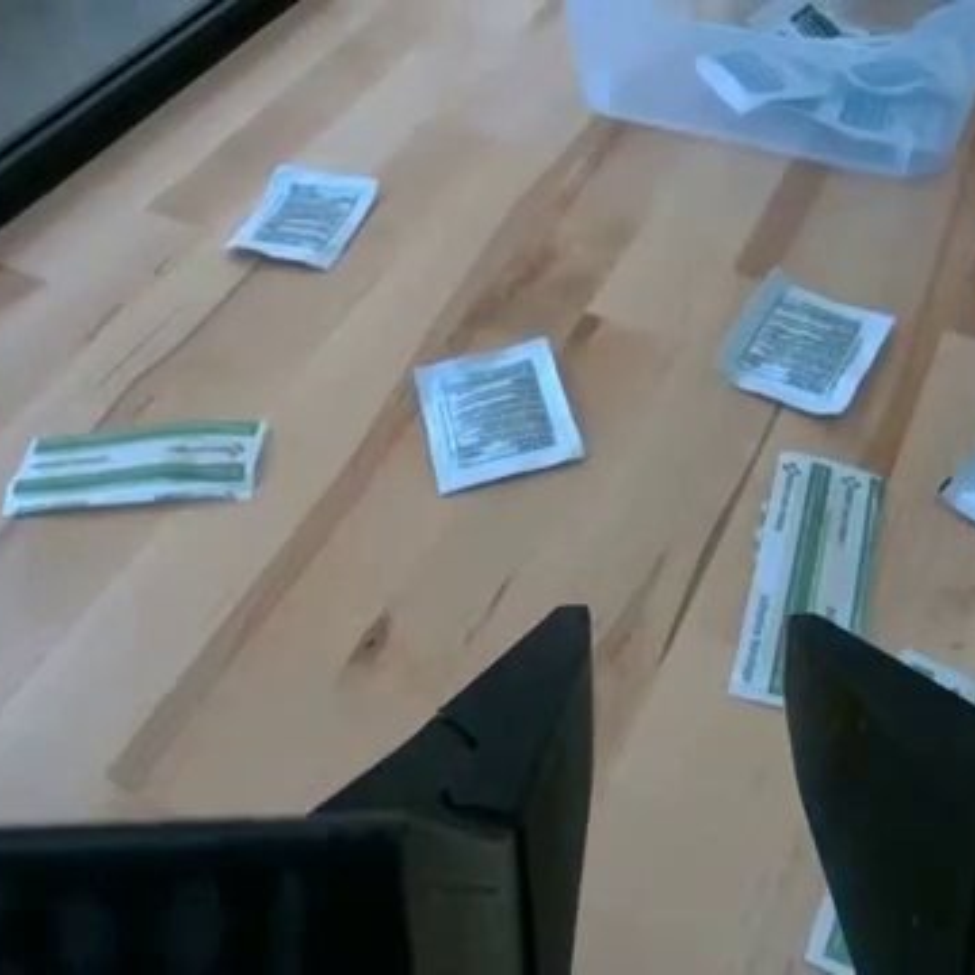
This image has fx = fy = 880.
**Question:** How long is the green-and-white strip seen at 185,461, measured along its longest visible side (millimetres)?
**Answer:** 88 millimetres

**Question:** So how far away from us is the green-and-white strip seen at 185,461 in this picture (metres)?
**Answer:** 0.309 metres

